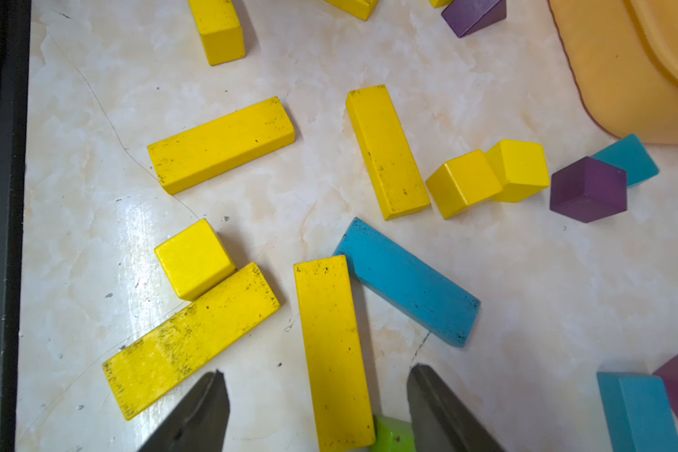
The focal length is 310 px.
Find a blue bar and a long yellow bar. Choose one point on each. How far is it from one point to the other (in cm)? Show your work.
Blue bar: at (408, 281), depth ≈ 18.5 cm
Long yellow bar: at (329, 328), depth ≈ 16.4 cm
Gap in the image plane ≈ 5.2 cm
Depth gap = 18.5 − 16.4 = 2.1 cm
Distance = √(gap in the image plane² + depth gap²) = √(5.2² + 2.1²) = 5.6 cm
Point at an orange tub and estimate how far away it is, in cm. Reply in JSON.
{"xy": [629, 92], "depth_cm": 21.8}
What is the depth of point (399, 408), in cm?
17.8
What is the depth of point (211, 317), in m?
0.168
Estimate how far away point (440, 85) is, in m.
0.250
